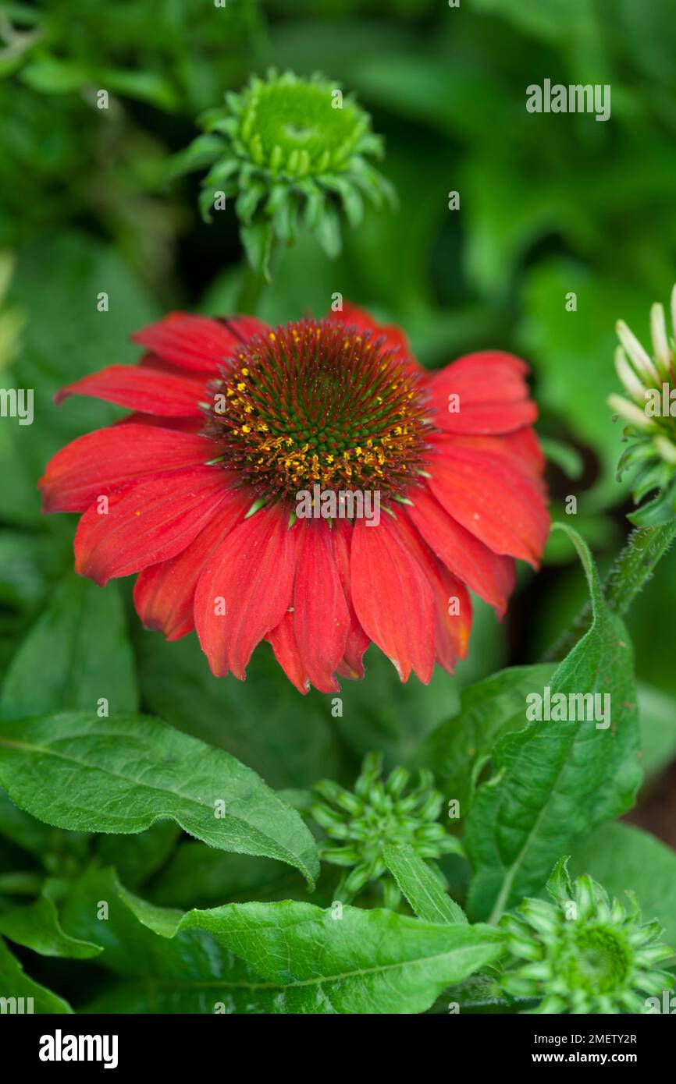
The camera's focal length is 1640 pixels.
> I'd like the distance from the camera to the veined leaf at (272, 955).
Approx. 10.4 inches.
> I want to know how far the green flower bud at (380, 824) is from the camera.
Approx. 10.9 inches.
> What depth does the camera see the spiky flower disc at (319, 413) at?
Approx. 10.6 inches.
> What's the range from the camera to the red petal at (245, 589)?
Approx. 10.3 inches.
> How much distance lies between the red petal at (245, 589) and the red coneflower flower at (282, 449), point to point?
Approx. 1.0 inches.
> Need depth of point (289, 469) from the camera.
Approx. 10.5 inches.
